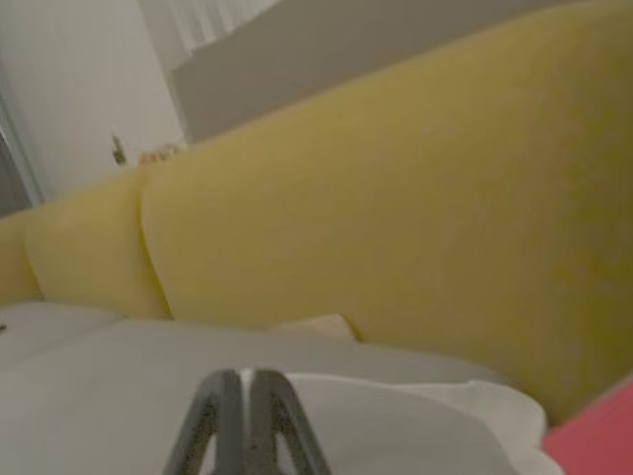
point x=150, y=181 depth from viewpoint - 1.58 m
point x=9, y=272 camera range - 2.59 m
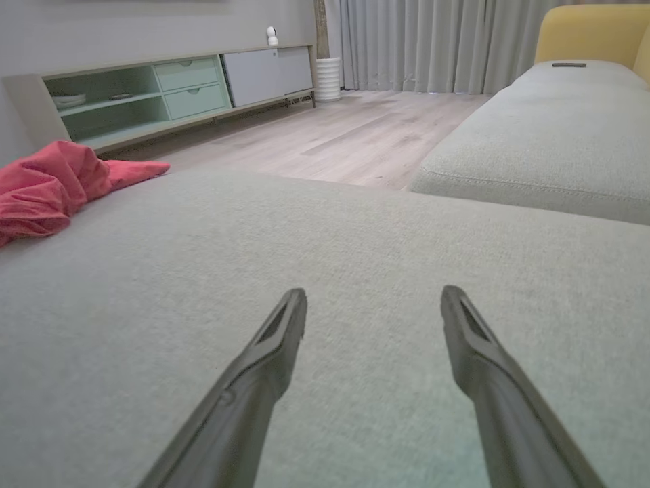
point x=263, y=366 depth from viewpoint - 0.08 m
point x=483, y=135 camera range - 0.63 m
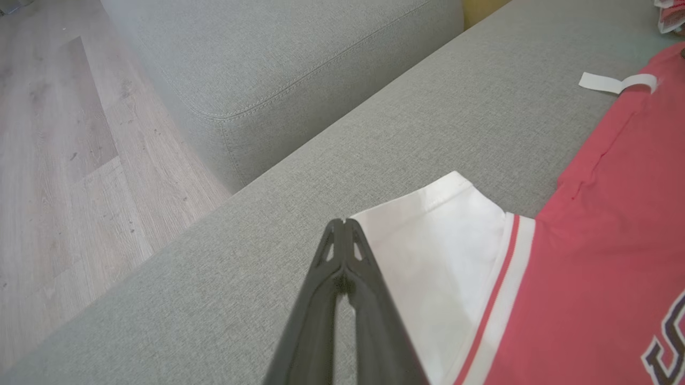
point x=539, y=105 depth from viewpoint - 0.23 m
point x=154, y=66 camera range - 0.45 m
